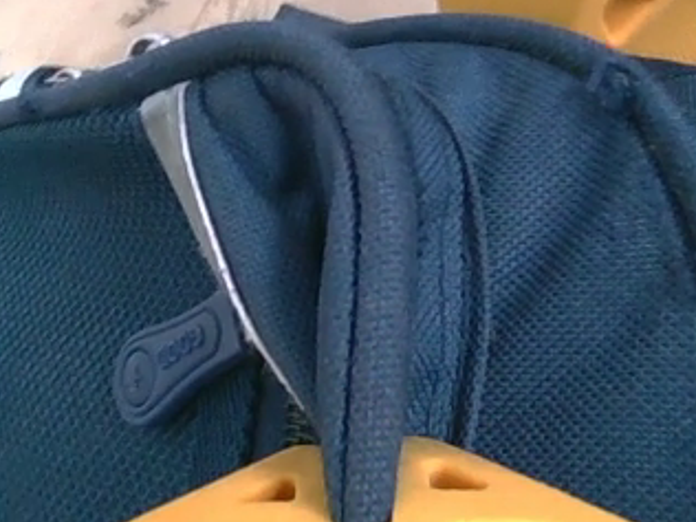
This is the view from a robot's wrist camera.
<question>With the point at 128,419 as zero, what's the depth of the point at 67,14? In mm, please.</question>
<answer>359 millimeters</answer>
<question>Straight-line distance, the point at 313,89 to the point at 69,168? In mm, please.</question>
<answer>51 millimeters</answer>
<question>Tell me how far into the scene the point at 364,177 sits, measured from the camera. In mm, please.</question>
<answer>86 millimeters</answer>
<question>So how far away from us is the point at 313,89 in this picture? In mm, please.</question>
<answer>98 millimeters</answer>
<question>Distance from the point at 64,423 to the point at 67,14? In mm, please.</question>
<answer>408 millimeters</answer>
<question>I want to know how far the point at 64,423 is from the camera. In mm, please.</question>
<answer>123 millimeters</answer>
